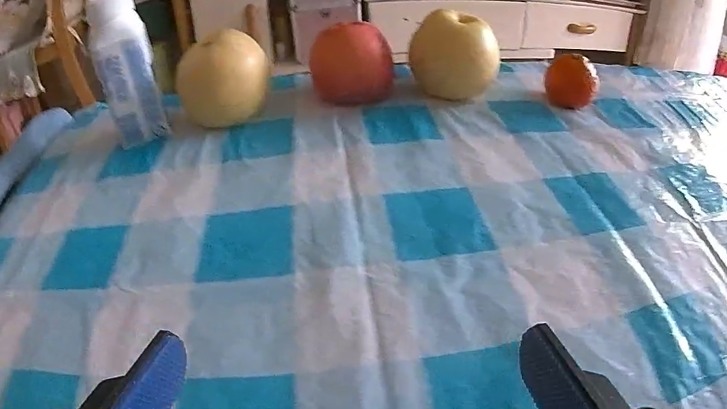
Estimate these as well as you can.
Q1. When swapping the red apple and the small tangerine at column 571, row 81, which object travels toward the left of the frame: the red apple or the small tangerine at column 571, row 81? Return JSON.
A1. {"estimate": "the small tangerine"}

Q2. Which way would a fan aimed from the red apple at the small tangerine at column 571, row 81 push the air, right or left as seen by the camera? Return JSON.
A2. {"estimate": "right"}

